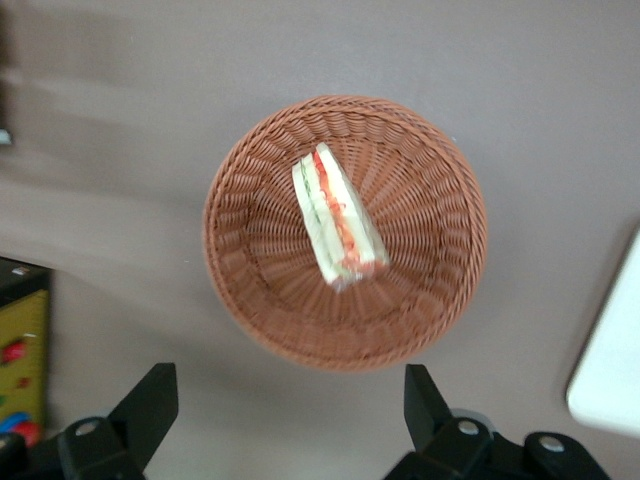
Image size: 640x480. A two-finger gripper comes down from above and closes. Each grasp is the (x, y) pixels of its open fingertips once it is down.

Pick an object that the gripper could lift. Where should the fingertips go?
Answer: [[308, 264], [385, 227]]

